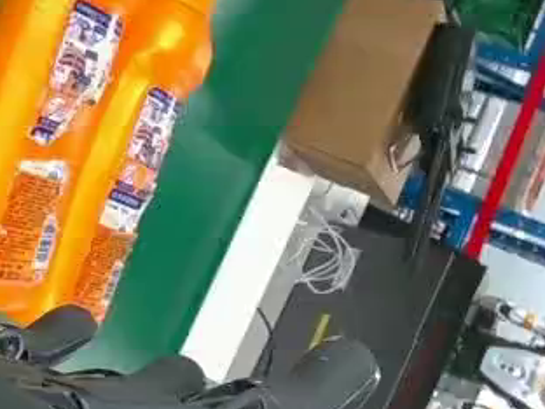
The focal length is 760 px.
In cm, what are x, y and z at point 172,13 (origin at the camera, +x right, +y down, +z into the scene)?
(-6.7, -12.6, 49.0)

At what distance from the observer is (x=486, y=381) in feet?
13.41

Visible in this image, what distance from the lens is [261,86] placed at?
0.80 meters

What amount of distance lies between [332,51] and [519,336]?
11.466 feet

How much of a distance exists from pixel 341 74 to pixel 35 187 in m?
0.55

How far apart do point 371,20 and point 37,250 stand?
1.914 ft

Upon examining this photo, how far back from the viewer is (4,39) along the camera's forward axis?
38.3 cm

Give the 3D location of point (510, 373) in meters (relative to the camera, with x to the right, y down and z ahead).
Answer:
(1.214, 0.868, 4.069)

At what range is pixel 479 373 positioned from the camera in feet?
13.40

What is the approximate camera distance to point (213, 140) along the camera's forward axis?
74.6 centimetres

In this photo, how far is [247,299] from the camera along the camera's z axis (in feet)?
2.90

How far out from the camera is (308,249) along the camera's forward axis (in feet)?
3.71

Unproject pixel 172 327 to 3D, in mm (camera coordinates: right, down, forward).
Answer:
(-111, 134, 818)

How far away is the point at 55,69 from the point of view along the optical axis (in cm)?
39.0

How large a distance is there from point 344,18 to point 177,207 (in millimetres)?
334

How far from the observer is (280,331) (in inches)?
44.85
